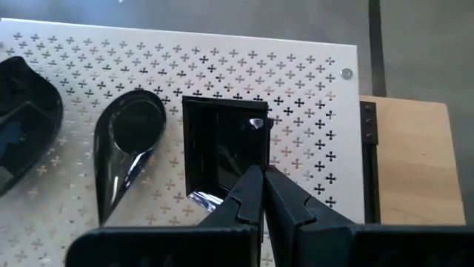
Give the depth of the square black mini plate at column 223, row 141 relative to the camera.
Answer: 12.5 cm
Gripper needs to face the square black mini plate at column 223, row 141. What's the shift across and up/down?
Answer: 2.0 cm to the left / 0.8 cm up
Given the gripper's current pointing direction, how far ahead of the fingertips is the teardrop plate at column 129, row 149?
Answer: 5.3 cm
